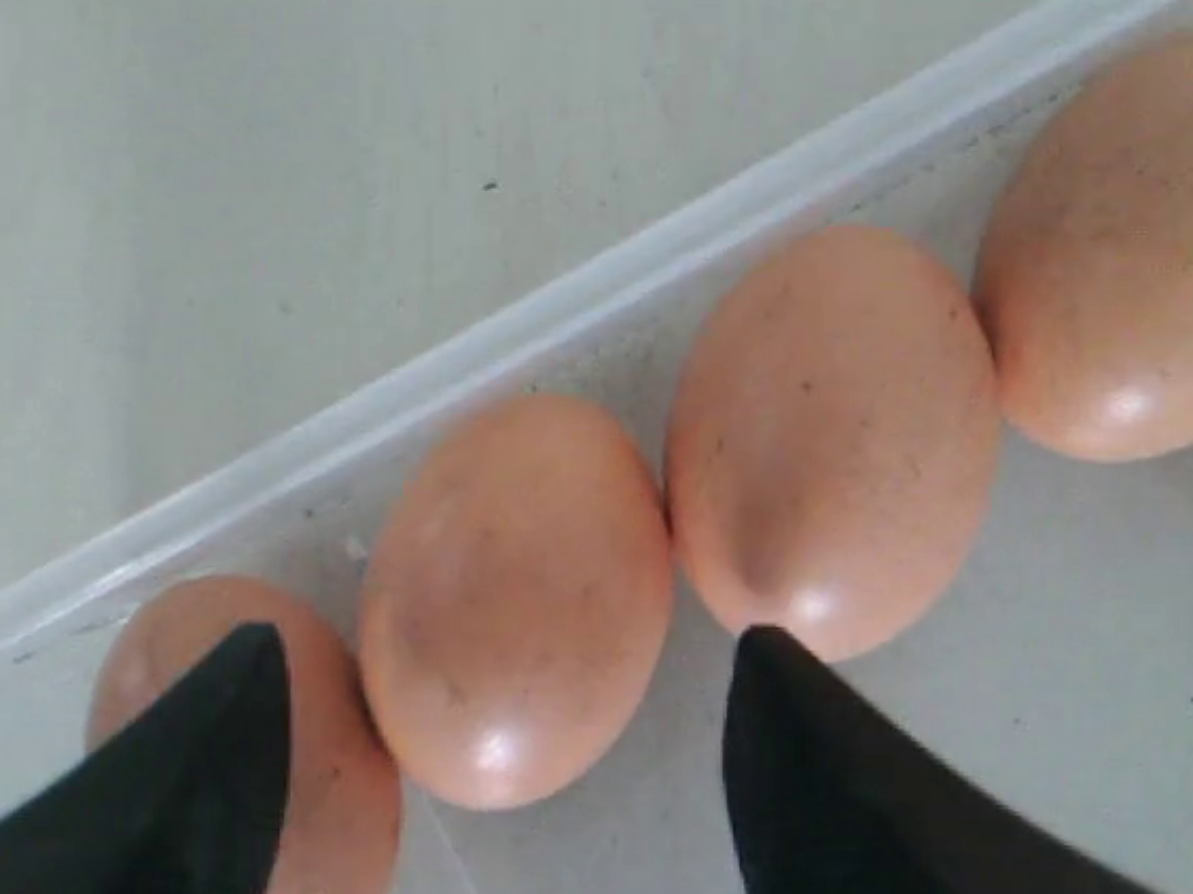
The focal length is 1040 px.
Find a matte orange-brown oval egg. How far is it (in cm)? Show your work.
Location: (1088, 263)
Edges: (1087, 87), (1087, 458)
Size in the image = 458 − 87 = 371 px
Real size ≈ 4.7 cm
Depth = focal length × real size ÷ size in the image = 1040 × 4.7 ÷ 371 = 13.2 cm
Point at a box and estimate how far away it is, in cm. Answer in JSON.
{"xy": [1052, 674], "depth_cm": 16.6}
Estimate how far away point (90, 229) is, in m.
0.180
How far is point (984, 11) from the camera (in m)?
0.164
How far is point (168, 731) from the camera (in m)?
0.091
